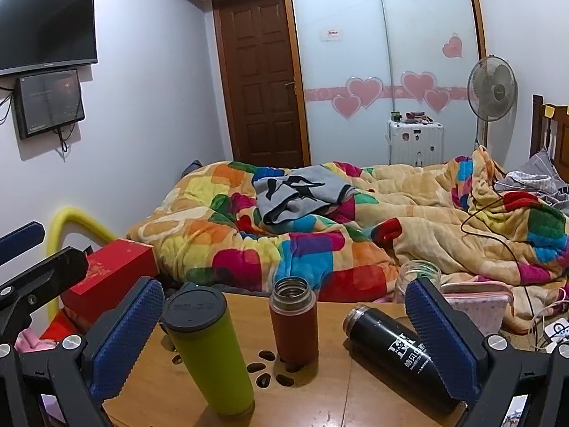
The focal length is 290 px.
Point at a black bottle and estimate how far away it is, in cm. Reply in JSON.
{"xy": [401, 353], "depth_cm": 30.2}
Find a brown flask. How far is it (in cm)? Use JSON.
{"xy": [293, 320], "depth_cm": 33.4}
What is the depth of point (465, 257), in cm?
64.2
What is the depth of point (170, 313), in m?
0.240
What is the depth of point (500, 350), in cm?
6.1
